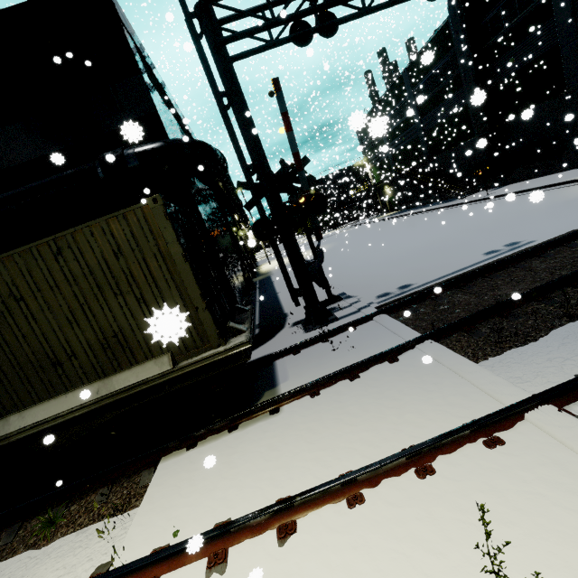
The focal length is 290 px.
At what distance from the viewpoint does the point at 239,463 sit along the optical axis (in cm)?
421

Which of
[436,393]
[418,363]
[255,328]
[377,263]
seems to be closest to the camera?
[436,393]

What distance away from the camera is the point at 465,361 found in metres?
4.47

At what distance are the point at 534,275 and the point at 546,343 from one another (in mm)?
3217

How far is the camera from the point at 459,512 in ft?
8.51

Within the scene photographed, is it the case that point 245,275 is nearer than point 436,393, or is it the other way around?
point 436,393

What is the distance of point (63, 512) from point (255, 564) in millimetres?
3893

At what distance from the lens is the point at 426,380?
4.45 meters

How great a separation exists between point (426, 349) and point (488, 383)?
4.45ft

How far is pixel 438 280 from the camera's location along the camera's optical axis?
9.38 metres

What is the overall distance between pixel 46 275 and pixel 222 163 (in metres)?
6.36

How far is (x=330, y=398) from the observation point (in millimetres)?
4914

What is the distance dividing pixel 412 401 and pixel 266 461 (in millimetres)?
2235

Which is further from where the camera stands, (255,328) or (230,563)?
(255,328)

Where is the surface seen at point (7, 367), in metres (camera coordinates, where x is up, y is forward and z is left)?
(-1.27, 4.71, 4.59)

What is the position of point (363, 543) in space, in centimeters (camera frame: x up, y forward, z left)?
(-231, 263, -68)

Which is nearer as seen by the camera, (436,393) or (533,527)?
(533,527)

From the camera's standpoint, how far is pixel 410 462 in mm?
3180

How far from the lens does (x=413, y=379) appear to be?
4590 millimetres

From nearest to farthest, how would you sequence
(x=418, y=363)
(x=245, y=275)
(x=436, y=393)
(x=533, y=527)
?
1. (x=533, y=527)
2. (x=436, y=393)
3. (x=418, y=363)
4. (x=245, y=275)

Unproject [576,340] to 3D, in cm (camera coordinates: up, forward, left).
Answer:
(-77, 426, -424)

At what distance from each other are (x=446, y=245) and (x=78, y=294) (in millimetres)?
14135

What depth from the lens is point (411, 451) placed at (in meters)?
3.17
